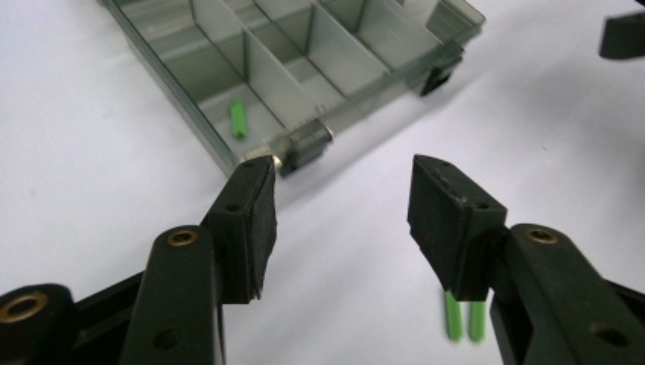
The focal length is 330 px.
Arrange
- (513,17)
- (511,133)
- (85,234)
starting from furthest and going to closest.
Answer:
(513,17) > (511,133) > (85,234)

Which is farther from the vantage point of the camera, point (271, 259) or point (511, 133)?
point (511, 133)

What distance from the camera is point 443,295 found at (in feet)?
0.556

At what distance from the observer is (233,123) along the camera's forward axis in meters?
0.188

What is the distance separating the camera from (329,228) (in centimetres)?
17.5

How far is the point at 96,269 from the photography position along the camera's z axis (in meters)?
0.146

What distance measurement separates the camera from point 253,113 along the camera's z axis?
199mm

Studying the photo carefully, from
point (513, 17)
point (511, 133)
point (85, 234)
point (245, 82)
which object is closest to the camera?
point (85, 234)

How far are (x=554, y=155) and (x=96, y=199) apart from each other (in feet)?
0.939

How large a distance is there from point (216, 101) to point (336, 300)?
13.3 cm

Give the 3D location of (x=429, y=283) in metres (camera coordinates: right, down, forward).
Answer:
(0.057, 0.053, 0.171)

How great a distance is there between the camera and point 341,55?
0.200m

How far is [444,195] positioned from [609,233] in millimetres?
202

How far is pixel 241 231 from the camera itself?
0.074m

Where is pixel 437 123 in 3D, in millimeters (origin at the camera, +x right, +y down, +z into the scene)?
(79, -39, 224)

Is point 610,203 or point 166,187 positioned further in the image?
point 610,203

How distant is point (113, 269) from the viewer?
14.7cm

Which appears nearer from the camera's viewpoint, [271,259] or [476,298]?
[476,298]

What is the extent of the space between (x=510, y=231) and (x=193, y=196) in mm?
145

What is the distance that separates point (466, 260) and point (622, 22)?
6.75 inches

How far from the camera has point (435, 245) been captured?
8.9cm

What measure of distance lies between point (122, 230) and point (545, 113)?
0.961 ft

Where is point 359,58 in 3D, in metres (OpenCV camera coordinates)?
(0.022, -0.070, 0.188)
